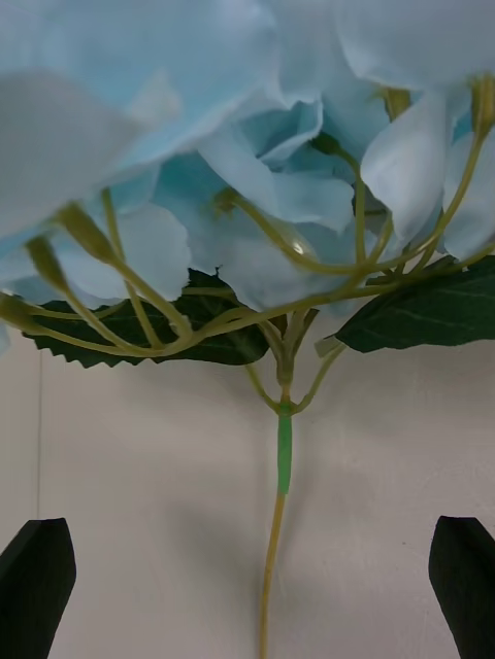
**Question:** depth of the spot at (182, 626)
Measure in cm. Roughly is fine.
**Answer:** 16 centimeters

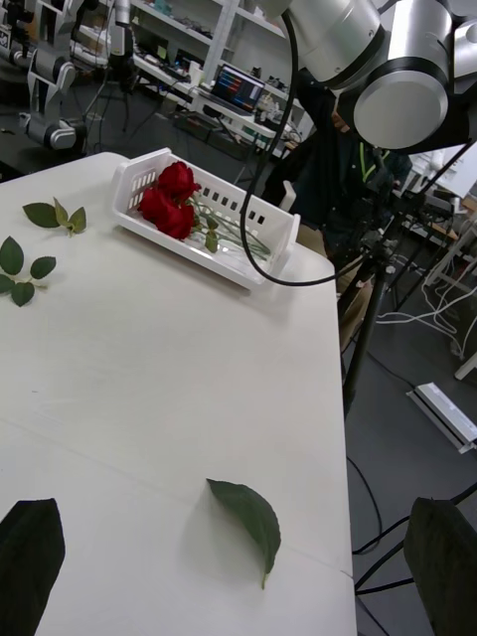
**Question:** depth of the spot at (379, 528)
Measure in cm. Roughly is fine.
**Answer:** 152 centimeters

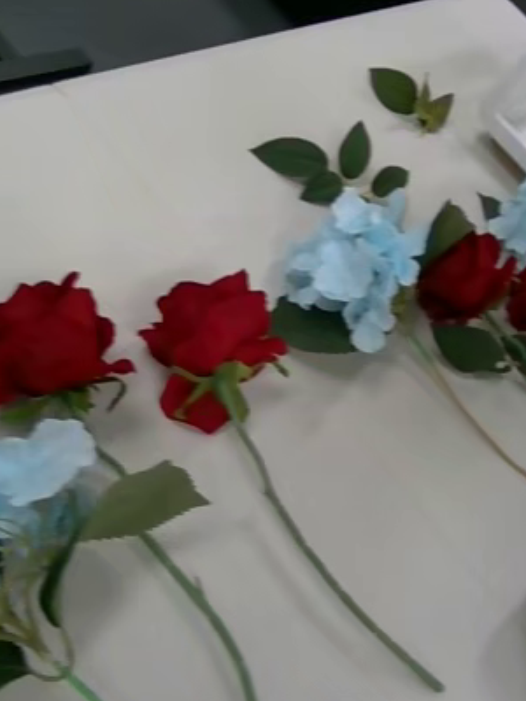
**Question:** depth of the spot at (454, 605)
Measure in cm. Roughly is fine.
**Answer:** 48 centimeters

